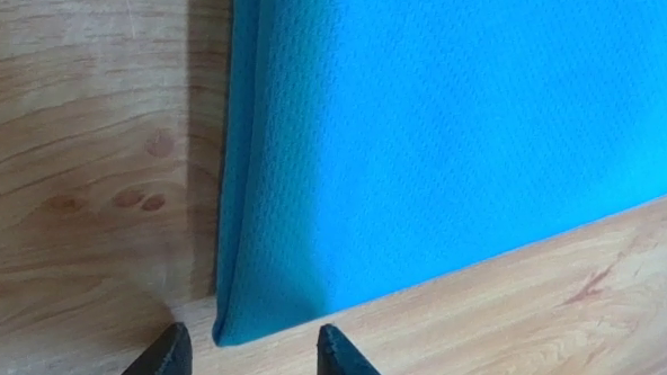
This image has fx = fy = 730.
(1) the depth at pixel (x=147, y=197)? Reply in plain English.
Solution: The camera is separated from pixel (x=147, y=197) by 12.6 centimetres.
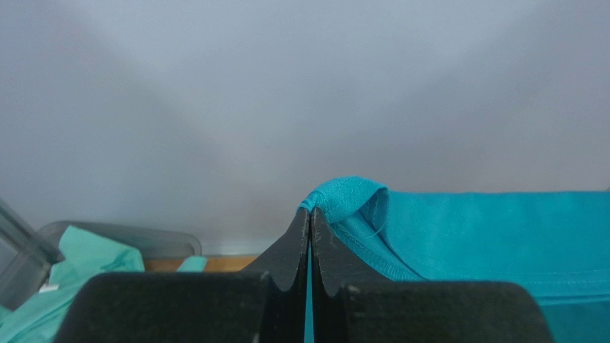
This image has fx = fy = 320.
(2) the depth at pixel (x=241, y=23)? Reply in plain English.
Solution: The camera is separated from pixel (x=241, y=23) by 36.8 centimetres.
